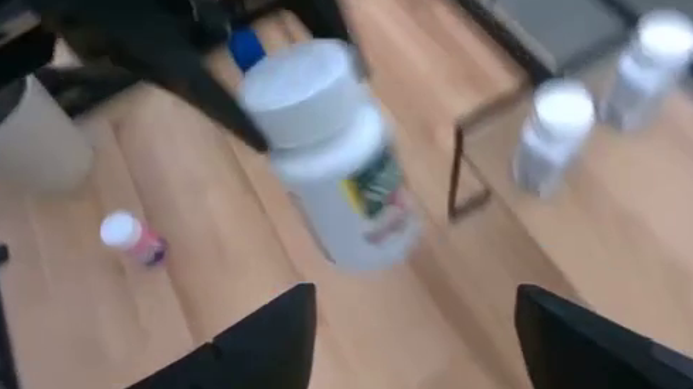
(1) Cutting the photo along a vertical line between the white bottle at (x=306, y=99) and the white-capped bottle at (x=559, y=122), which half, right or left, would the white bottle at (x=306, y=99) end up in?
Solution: left
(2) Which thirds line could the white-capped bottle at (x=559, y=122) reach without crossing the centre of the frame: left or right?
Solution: right
